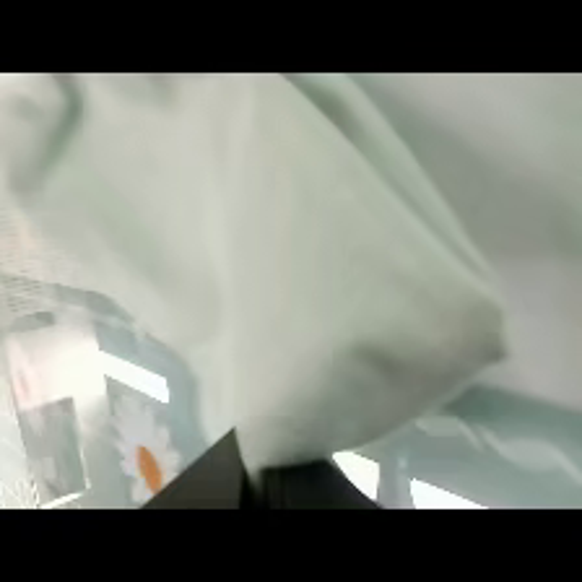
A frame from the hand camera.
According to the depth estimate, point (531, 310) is 171 millimetres from the camera.
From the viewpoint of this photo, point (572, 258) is 158 millimetres away.
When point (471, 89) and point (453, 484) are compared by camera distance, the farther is point (453, 484).
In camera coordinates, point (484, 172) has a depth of 172 millimetres.
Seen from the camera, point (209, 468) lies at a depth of 151 millimetres.
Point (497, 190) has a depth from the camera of 170 millimetres.
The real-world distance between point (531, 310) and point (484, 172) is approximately 42 millimetres.
